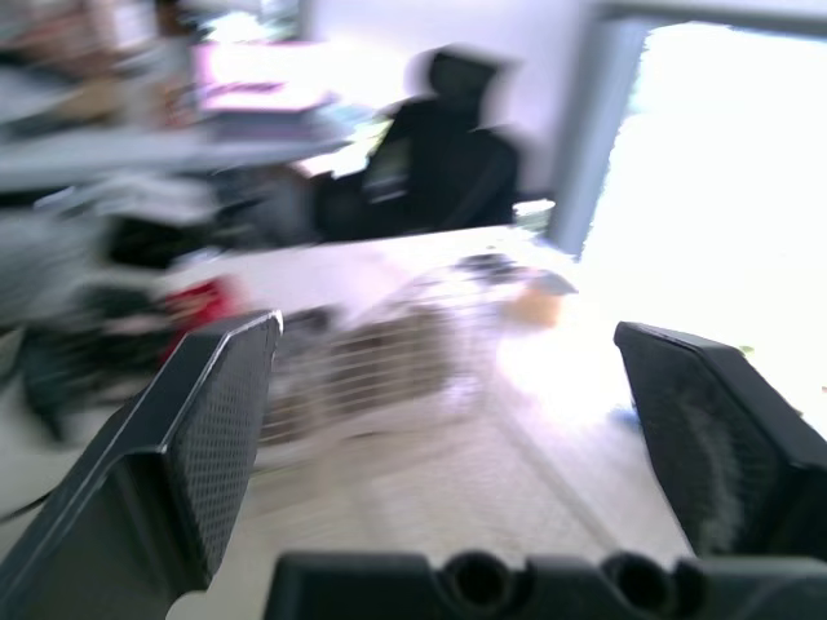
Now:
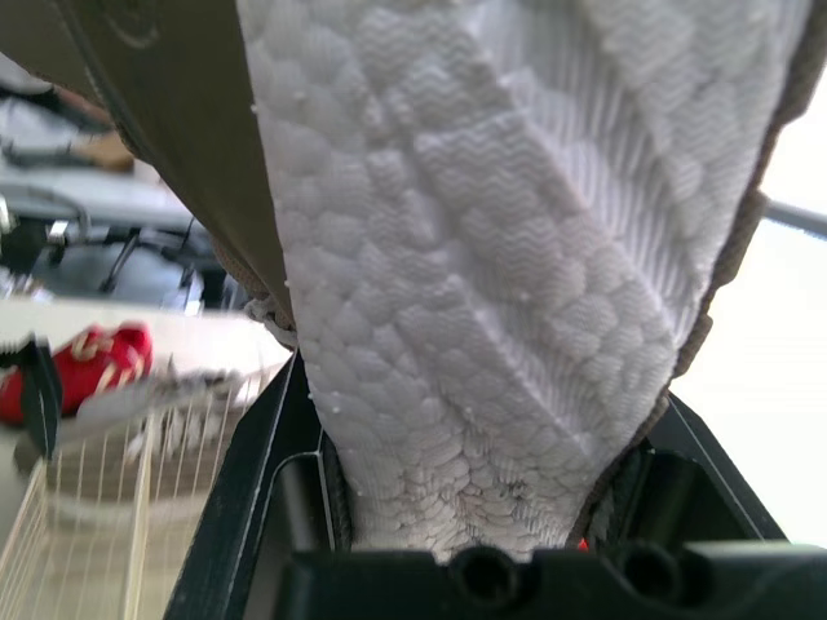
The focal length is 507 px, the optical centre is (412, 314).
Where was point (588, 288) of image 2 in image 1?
out of view
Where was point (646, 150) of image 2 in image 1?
out of view
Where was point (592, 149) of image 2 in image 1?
out of view
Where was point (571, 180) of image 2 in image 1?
out of view
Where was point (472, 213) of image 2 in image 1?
out of view
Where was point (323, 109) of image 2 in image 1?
out of view
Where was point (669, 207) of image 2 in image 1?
out of view
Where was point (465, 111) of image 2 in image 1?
out of view
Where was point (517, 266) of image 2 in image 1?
out of view
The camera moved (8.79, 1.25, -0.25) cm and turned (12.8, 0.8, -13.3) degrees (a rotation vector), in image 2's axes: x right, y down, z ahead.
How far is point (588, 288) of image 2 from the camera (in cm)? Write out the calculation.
In image 1: out of view, so can't triangulate
Depth by eye ≈ 6.6 cm
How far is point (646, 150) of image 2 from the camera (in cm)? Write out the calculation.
In image 1: out of view, so can't triangulate
Depth by eye ≈ 6.1 cm
